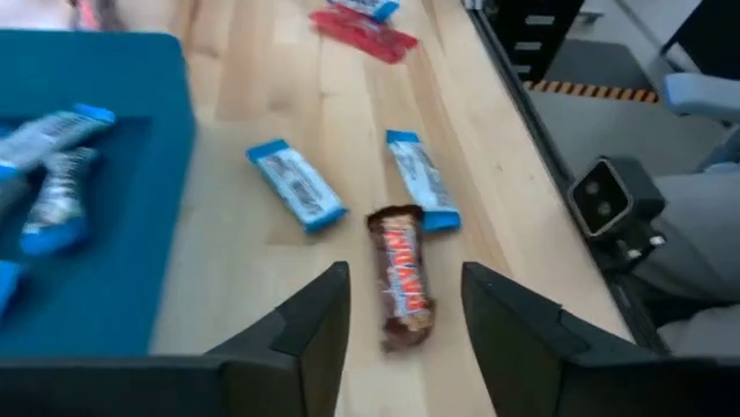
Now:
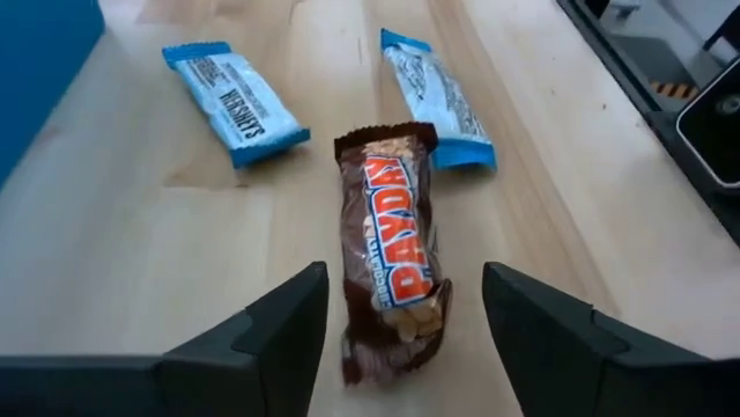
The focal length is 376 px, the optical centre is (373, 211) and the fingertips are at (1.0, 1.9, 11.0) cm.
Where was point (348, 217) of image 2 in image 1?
[379, 268]
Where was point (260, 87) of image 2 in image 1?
[313, 176]
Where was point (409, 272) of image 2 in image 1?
[414, 297]
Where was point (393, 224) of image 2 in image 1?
[405, 272]
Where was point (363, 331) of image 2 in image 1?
[391, 327]
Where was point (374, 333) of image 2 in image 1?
[397, 327]
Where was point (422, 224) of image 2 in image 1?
[420, 269]
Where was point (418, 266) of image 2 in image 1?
[419, 294]
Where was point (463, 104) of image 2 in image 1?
[439, 186]
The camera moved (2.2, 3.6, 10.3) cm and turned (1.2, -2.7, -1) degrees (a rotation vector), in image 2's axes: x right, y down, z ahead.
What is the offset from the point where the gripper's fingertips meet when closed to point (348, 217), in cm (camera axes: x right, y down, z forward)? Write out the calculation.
Match in image 1: (379, 268)
Lens distortion: small
Without the rotation = (379, 268) rotated by (-1.2, 2.7, 1) degrees = (396, 276)
Parallax in y = 276 - 217 = 59 px
Pixels from centre = 276 - 211 = 65 px
Depth = (focal length × move down - pixels from centre × move ahead) / parallax = (376 × 3.6 - 65 × 10.3) / 59 = (1353.6 - 669.5) / 59 = 684.1 / 59 = 11.6 cm
Right of the camera = (x - centre x) × depth / focal length = (348 - 373) × 11.6 / 376 = -0.8 cm
Down from the camera = (y - centre y) × depth / focal length = (217 - 211) × 11.6 / 376 = 0.2 cm
From the fingertips = (right, down, depth) - fingertips = (-0.8, 0.2, 11.6) - (1.0, 1.9, 11.0) = (-1.8, -1.7, 0.6) cm
Between the fingers? maybe
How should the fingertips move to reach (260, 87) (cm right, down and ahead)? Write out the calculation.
Match in image 1: (313, 176)
Lens distortion: small
Without the rotation = (313, 176) rotated by (-1.2, 2.7, 1) degrees = (332, 183)
Parallax in y = 183 - 87 = 96 px
Pixels from centre = 183 - 211 = -28 px
Depth = (focal length × move down - pixels from centre × move ahead) / parallax = (376 × 3.6 - (-28) × 10.3) / 96 = (1353.6 - (-288.4)) / 96 = 1642 / 96 = 17.1 cm
Right of the camera = (x - centre x) × depth / focal length = (260 - 373) × 17.1 / 376 = -5.1 cm
Down from the camera = (y - centre y) × depth / focal length = (87 - 211) × 17.1 / 376 = -5.6 cm
From the fingertips = (right, down, depth) - fingertips = (-5.1, -5.6, 17.1) - (1.0, 1.9, 11.0) = (-6.1, -7.5, 6.1) cm
Between the fingers? no
